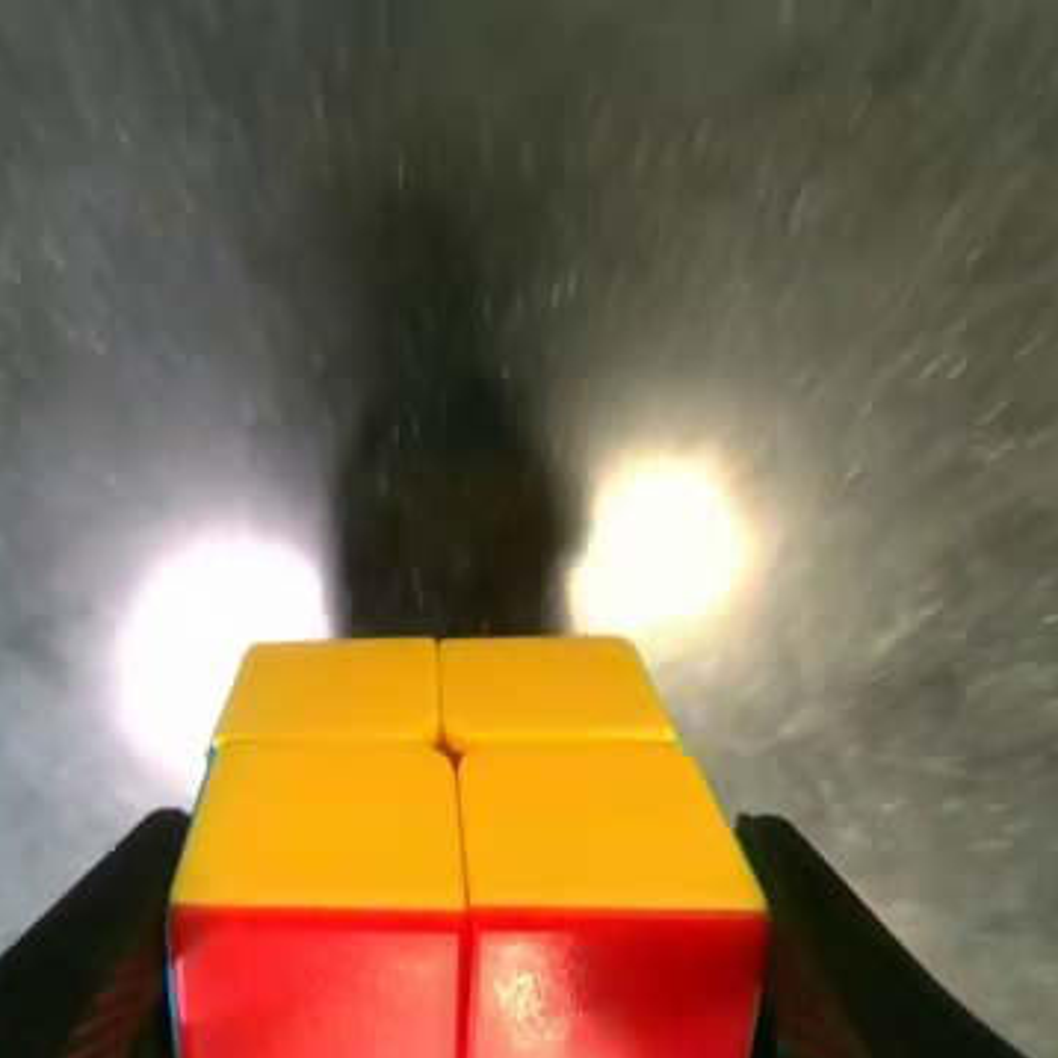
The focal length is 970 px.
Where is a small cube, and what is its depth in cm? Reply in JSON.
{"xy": [527, 690], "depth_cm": 10.4}
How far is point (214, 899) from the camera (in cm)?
7.8
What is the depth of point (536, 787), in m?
0.09
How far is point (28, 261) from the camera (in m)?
0.15
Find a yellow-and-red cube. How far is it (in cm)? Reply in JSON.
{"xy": [468, 896], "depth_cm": 7.5}
